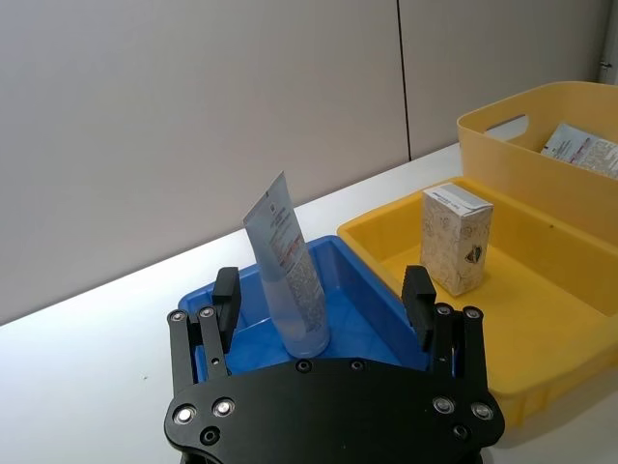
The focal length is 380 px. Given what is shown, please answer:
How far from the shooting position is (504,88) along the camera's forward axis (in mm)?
663

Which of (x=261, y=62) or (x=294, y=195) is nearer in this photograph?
(x=261, y=62)

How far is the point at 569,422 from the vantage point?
10.68 inches

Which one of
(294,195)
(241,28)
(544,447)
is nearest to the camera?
(544,447)

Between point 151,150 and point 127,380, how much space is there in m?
0.256

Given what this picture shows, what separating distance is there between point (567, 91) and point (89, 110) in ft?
1.954

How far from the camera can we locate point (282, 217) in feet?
0.876

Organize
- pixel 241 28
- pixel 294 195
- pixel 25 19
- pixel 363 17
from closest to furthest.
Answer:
pixel 25 19, pixel 241 28, pixel 363 17, pixel 294 195

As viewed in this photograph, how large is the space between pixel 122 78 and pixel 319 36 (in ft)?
0.780

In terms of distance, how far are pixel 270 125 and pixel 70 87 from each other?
226 mm

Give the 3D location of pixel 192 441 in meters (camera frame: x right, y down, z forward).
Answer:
(-0.031, 0.057, 0.102)

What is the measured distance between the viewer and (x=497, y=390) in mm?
230

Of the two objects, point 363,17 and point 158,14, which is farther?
point 363,17

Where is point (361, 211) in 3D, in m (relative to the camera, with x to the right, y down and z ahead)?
(0.077, -0.031, 0.551)

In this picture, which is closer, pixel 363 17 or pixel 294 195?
pixel 363 17

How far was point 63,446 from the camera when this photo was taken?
32.9 centimetres

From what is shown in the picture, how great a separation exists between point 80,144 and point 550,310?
50.3cm

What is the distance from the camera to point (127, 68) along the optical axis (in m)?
0.396

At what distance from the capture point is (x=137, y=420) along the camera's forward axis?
0.342 m

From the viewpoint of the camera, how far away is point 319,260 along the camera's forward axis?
395 mm

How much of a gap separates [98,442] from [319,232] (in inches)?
13.09

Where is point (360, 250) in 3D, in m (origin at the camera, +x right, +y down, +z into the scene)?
(0.050, 0.017, 0.363)

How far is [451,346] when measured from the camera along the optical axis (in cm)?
14.2
